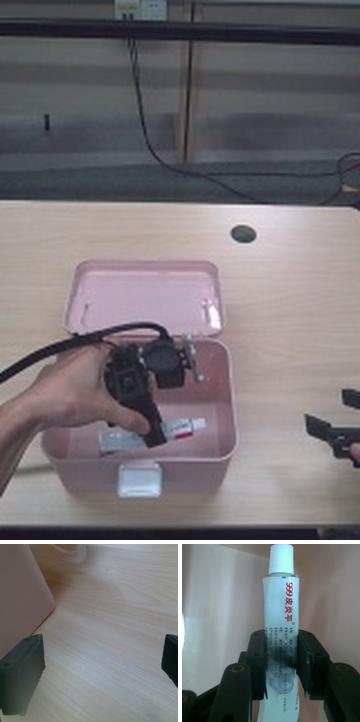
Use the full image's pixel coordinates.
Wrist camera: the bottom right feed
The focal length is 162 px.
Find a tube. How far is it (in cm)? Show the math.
Position in the image: (281, 600)
Opposite edges: (265, 633), (298, 633)
Size in the image = 298 - 265 = 33 px
Physical size ≈ 2.0 cm
Distance = focal length · physical size / size in the image = 162 · 2.0 / 33 = 9.8 cm
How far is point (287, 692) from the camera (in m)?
0.098
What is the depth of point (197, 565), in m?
0.165
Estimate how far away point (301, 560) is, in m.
0.178
